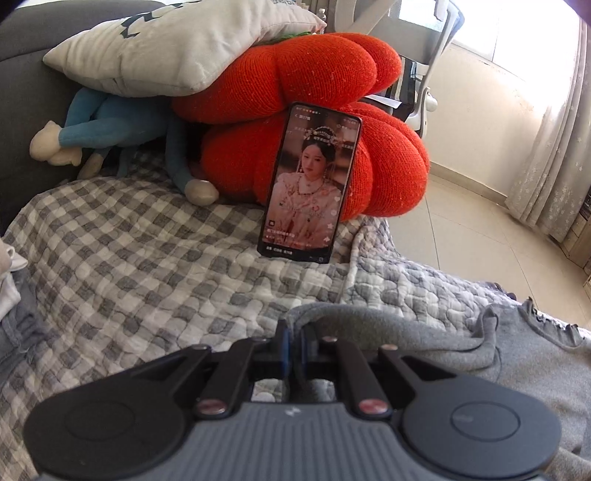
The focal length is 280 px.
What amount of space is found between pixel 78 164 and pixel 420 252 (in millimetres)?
1129

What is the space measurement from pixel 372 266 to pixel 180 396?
0.783 ft

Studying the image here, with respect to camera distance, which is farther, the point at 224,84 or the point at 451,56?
the point at 451,56

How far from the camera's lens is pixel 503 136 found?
147.1 cm

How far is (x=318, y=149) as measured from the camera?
25.7cm

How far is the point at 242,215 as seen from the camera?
318 mm

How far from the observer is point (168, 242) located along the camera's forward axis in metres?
0.28

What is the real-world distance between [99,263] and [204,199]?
0.14 meters

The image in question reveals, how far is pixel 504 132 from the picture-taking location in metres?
1.45

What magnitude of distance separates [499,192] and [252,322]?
232.4 centimetres

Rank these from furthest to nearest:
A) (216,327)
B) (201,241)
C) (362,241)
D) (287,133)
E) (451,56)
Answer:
(451,56) > (362,241) > (201,241) > (287,133) > (216,327)

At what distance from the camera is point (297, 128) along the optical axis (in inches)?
9.92

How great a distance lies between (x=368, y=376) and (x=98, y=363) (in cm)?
20.4

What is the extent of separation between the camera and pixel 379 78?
312 millimetres

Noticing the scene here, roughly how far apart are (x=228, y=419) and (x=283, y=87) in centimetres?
32.3

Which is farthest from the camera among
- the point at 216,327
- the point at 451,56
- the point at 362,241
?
the point at 451,56

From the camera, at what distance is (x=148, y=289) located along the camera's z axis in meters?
0.23

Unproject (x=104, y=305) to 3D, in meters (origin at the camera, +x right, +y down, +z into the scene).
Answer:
(-0.169, 0.040, 0.205)

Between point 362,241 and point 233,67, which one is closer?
point 233,67

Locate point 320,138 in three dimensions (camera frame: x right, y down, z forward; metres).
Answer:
(0.028, -0.121, 0.255)

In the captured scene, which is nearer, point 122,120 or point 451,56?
point 122,120

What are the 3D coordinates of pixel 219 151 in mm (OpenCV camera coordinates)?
(-92, -140, 326)

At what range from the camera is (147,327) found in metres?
0.20
